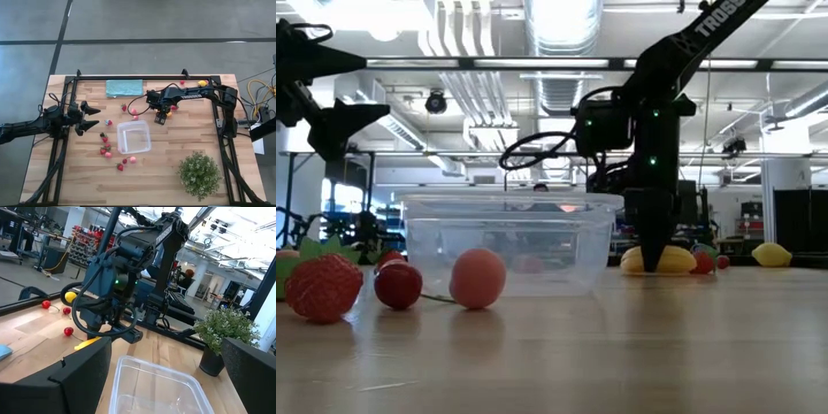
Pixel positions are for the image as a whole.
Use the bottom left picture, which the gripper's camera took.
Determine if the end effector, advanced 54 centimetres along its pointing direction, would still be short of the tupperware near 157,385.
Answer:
no
